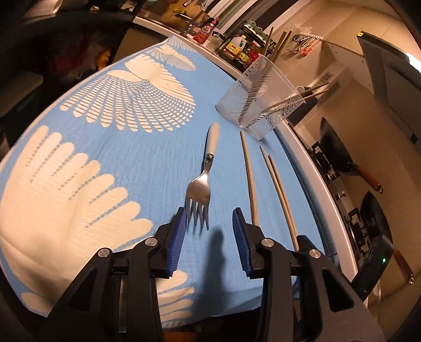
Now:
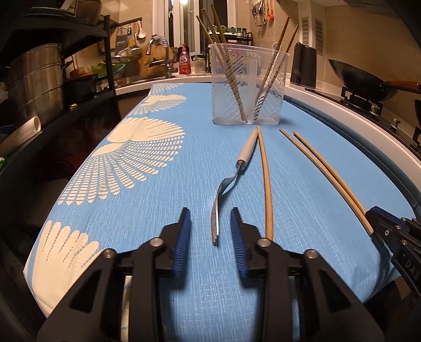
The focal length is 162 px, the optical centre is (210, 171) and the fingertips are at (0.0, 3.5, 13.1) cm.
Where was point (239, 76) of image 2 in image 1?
[260, 91]
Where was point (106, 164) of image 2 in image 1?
[123, 92]
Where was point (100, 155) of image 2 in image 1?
[117, 78]
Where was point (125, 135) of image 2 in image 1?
[143, 71]
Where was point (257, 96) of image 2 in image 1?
[260, 112]
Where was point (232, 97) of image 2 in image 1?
[244, 102]
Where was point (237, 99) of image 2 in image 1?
[246, 106]
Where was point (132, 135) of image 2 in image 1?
[150, 77]
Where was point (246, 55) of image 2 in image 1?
[277, 80]
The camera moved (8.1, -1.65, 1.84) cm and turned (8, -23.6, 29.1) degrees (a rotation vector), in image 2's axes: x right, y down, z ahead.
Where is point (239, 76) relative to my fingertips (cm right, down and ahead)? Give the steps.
In image 1: (260, 91)
Lens distortion: significant, but it mostly cancels in the depth
Without the rotation = (260, 91) rotated by (-8, 23.6, -29.1) degrees = (288, 73)
Parallax in x = 288 − 239 = 49 px
Pixels from centre = 288 − 210 = 78 px
Depth = (focal length × move right − pixels from centre × move ahead) / parallax = (162 × 8.1 − 78 × 1.84) / 49 = (1312.2 − 143.52) / 49 = 1168.68 / 49 = 23.9 cm
Right of the camera ≈ 4.8 cm
Down from the camera ≈ -16.2 cm
Offset = (right, down, depth) − fingertips = (4.8, -16.2, 23.9) − (0.0, 3.5, 13.1) = (4.8, -19.7, 10.8) cm
If I closed now, would that point be between the fingertips? no
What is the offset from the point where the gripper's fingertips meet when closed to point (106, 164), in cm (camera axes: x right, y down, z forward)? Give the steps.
In image 1: (123, 92)
Lens distortion: significant, but it mostly cancels in the depth
Without the rotation = (123, 92) rotated by (-8, 23.6, -29.1) degrees = (180, 154)
Parallax in x = 180 − 106 = 74 px
Pixels from centre = 180 − 210 = -30 px
Depth = (focal length × move right − pixels from centre × move ahead) / parallax = (162 × 8.1 − (-30) × 1.84) / 74 = (1312.2 − (-55.2)) / 74 = 1367.4 / 74 = 18.5 cm
Right of the camera ≈ -14.1 cm
Down from the camera ≈ -0.9 cm
Offset = (right, down, depth) − fingertips = (-14.1, -0.9, 18.5) − (0.0, 3.5, 13.1) = (-14.1, -4.4, 5.4) cm
If I closed now, would that point be between the fingertips? no
